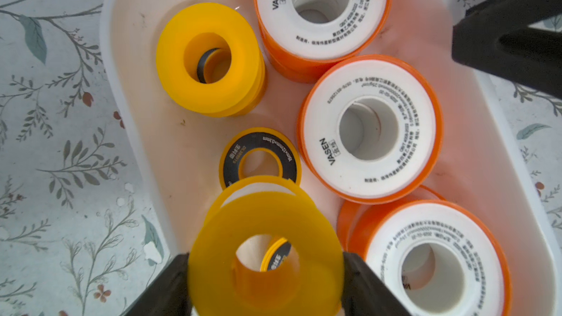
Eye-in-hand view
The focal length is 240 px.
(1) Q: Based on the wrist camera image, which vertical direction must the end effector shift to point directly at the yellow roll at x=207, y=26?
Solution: Go up.
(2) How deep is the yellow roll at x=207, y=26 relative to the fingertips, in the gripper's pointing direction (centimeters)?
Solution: Still 8.5 cm.
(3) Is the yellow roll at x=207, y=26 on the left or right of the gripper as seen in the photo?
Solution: The yellow roll at x=207, y=26? left.
